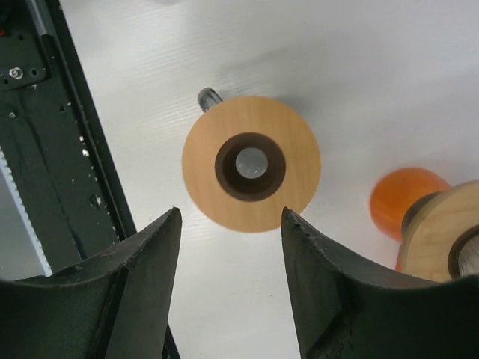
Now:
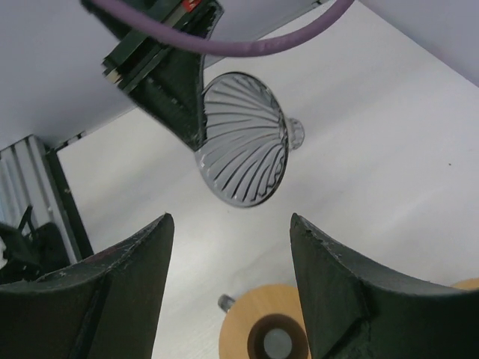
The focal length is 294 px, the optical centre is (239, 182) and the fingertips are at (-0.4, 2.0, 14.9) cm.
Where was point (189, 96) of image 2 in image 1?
out of view
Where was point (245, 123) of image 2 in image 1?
out of view
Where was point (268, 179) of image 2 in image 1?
out of view
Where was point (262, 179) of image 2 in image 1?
out of view
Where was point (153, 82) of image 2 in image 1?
out of view
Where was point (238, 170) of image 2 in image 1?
out of view
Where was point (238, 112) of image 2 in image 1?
out of view
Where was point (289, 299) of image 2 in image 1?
[282, 122]
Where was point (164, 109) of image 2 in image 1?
out of view
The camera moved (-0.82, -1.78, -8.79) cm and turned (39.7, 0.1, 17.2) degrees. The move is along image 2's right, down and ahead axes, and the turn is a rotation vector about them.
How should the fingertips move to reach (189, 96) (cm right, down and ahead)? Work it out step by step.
Same point in image 1: out of view, so can't triangulate
Estimated depth ≈ 24.5 cm
Right of the camera = (x - centre x) * depth / focal length = (189 - 239) * 24.5 / 294 = -4.2 cm
Down from the camera = (y - centre y) * depth / focal length = (96 - 182) * 24.5 / 294 = -7.2 cm
From the fingertips = (right, down, depth) - fingertips = (-4.2, -7.2, 24.5) - (-0.4, 2.0, 14.9) = (-3.8, -9.2, 9.6) cm
Would the fingertips close on that exact spot? no
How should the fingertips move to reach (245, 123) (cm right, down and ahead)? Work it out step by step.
Same point in image 1: out of view, so can't triangulate
Estimated depth ≈ 25.5 cm
Right of the camera = (x - centre x) * depth / focal length = (245 - 239) * 25.5 / 294 = 0.5 cm
Down from the camera = (y - centre y) * depth / focal length = (123 - 182) * 25.5 / 294 = -5.1 cm
From the fingertips = (right, down, depth) - fingertips = (0.5, -5.1, 25.5) - (-0.4, 2.0, 14.9) = (0.9, -7.1, 10.6) cm
Would the fingertips close on that exact spot? no
